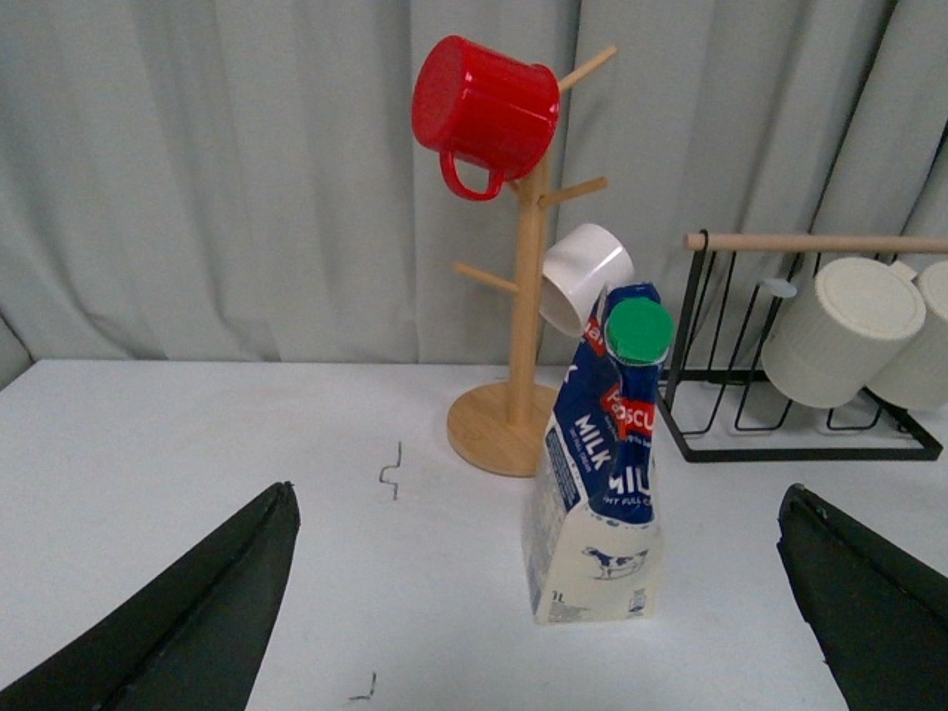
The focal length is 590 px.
> Camera view: the green cap at (640, 326) left or right of the gripper?
A: left
B: right
B
> Please give the horizontal and the vertical move that line up the jaws with the cup at (485, 107).
A: left: 0.2 cm / up: 2.7 cm
B: left: 0.2 cm / down: 2.7 cm
A
> How far in front of the tool tip does the cup at (485, 107) sit along the approach axis, ignoring sideways offset?
A: 16.0 cm
B: 30.0 cm
B
